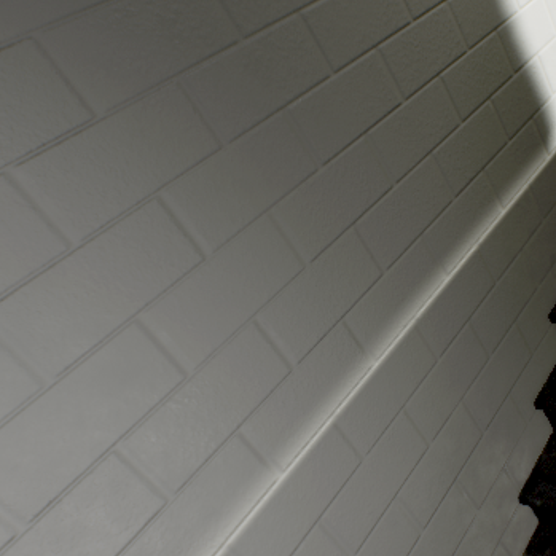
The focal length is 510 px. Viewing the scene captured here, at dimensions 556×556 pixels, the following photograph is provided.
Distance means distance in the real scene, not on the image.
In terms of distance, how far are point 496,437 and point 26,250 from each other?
145 centimetres

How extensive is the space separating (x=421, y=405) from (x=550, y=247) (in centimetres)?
92

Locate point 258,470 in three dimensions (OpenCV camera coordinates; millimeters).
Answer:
(-40, 454, 1165)

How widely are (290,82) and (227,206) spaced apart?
15.0 inches

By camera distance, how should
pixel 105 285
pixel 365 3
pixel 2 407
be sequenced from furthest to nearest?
pixel 365 3
pixel 105 285
pixel 2 407

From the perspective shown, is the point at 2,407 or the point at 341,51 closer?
the point at 2,407

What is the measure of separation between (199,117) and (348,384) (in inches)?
28.7

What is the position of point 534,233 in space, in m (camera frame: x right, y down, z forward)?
(0.98, -0.17, 1.83)

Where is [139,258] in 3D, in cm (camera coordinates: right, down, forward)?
(-27, -3, 111)

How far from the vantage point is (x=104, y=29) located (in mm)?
1141

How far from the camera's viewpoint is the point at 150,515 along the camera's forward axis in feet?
3.41

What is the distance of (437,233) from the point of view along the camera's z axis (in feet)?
5.13

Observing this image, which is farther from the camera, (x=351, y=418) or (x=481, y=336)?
(x=481, y=336)

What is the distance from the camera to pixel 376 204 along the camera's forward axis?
1449mm

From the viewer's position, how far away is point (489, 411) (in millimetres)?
1599

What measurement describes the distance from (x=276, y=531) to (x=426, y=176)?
3.61ft

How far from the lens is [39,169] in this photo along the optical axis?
3.42ft

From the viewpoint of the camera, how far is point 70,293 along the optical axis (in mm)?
1036

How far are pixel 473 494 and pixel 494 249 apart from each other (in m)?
0.84

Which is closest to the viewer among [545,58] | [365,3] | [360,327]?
[360,327]

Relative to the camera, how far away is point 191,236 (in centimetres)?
117

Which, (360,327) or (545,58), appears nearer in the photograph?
(360,327)

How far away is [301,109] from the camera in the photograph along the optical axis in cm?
136
